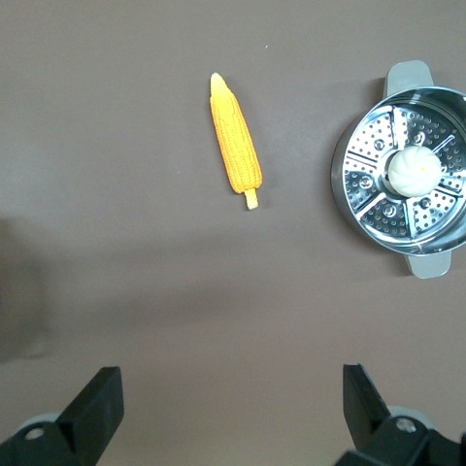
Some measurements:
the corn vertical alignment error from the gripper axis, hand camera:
up by 0.115 m
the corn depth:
0.555 m
